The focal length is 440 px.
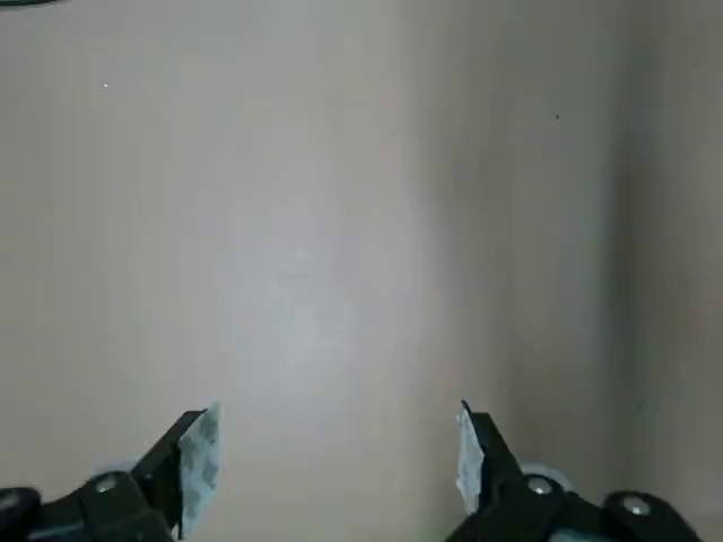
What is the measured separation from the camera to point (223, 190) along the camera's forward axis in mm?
550

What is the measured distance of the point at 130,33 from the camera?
517 mm

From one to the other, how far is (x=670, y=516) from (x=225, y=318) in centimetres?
55.6

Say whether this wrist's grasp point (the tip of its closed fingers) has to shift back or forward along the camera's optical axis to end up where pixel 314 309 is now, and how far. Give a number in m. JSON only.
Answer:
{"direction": "forward", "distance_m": 0.421}

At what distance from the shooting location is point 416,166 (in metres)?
0.53

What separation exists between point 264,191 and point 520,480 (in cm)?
50.1

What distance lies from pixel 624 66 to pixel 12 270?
0.81 metres

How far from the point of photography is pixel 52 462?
0.64m

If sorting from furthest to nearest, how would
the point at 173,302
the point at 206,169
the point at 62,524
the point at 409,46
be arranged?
the point at 173,302
the point at 206,169
the point at 409,46
the point at 62,524

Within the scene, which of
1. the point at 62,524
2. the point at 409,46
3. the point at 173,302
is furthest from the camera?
the point at 173,302

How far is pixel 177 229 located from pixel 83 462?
15.13 inches

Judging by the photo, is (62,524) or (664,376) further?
(664,376)

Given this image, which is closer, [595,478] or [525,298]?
[525,298]

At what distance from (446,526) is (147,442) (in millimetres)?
451

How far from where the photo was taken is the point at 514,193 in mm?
535

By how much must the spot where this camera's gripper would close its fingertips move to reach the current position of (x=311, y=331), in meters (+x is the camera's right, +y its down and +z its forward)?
(-0.061, 0.022, 0.427)

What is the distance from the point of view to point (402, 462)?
0.62 m

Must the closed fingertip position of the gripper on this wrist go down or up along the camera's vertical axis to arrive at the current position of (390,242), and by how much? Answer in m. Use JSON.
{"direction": "up", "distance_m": 0.095}

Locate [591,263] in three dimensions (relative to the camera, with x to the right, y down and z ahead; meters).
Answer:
(0.286, -0.017, 0.547)

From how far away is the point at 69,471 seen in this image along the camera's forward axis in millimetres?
643

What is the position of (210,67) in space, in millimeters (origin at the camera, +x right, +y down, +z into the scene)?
(-183, -252, 521)

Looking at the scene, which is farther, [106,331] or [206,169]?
[106,331]

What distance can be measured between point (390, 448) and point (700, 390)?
421mm

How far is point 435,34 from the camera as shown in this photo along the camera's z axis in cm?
50.2

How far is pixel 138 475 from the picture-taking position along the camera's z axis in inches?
4.21

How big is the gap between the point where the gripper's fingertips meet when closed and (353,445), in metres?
0.49

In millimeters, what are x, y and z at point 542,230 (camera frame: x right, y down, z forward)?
(222, -57, 542)
